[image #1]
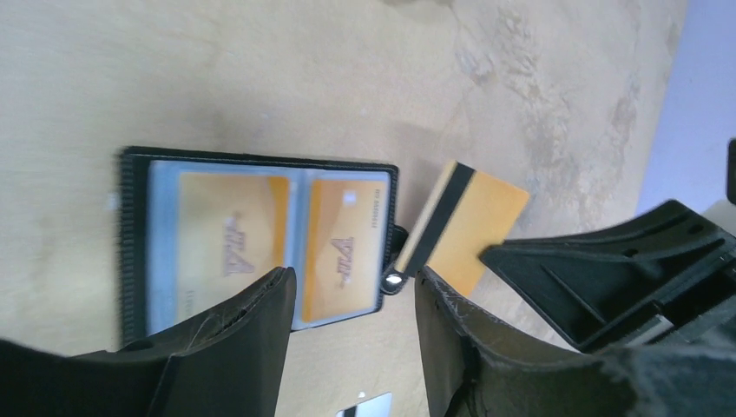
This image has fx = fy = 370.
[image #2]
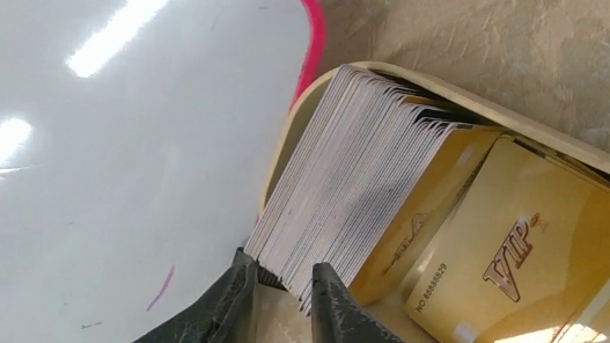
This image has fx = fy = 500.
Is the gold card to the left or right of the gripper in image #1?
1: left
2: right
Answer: 1
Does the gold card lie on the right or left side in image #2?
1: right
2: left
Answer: 1
